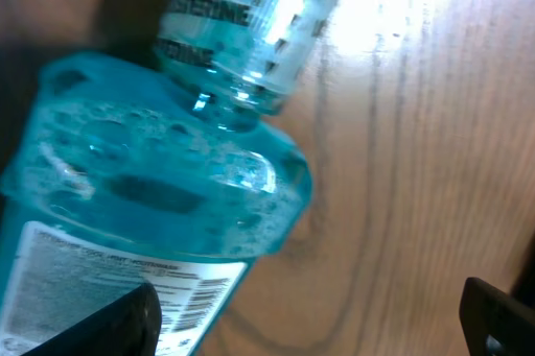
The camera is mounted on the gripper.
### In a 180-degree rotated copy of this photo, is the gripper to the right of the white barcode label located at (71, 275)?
no

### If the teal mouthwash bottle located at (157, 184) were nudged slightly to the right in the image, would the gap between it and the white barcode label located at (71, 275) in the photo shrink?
no

